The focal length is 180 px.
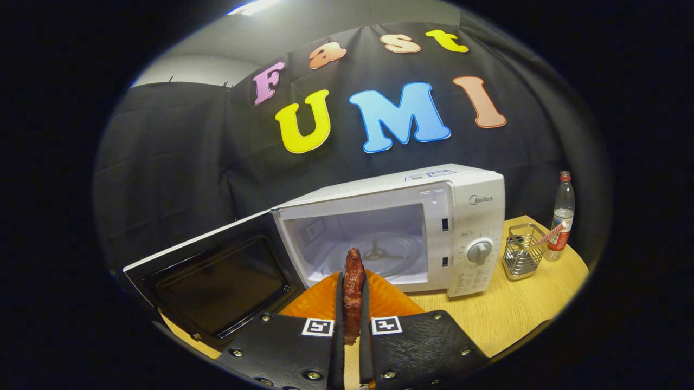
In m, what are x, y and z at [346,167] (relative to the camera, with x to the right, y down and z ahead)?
(-0.020, -0.157, 0.692)

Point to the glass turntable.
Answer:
(379, 257)

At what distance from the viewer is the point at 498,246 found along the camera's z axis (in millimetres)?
171

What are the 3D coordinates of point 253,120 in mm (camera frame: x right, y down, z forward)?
(-569, -542, 812)

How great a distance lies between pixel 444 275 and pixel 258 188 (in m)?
0.914

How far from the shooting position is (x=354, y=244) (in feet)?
1.551

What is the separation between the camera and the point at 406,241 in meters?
0.434

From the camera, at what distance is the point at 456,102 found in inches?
19.37

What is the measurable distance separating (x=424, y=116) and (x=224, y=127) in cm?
118.2

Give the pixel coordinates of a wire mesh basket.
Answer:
(521, 252)

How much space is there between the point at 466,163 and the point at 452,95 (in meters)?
0.328

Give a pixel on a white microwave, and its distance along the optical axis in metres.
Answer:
(466, 217), 0.178 metres

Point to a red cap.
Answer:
[565,176]

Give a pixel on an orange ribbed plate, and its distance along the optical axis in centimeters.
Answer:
[387, 300], 8.9 centimeters

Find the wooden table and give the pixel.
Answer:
(504, 313)

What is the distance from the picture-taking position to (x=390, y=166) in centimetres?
63.3

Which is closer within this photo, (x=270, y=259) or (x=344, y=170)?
(x=270, y=259)

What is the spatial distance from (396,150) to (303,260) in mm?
518

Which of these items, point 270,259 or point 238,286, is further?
point 270,259

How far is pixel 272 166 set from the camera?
803 millimetres

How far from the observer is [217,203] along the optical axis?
81.5cm

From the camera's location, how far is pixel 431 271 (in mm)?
235

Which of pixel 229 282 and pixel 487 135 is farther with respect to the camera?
pixel 487 135
